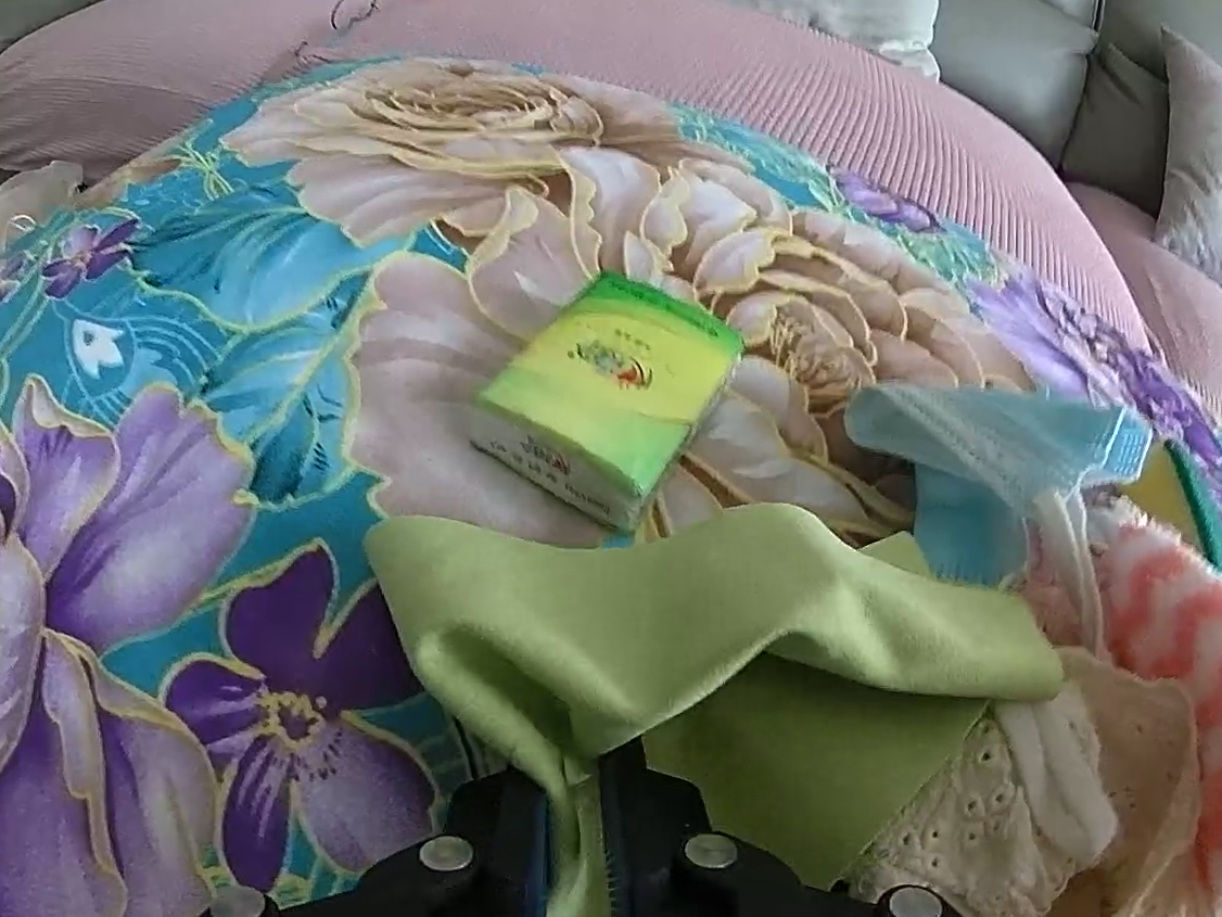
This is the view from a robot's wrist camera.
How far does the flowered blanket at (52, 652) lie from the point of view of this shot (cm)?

It's roughly 12.2 centimeters from the lens.

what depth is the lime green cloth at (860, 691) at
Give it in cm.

It's roughly 10.6 centimeters from the lens.

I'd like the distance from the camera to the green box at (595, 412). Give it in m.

About 0.152 meters from the camera.

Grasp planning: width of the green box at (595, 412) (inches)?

About 1.8 inches, judging by the image.

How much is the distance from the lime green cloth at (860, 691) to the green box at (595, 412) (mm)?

Looks like 85 millimeters.

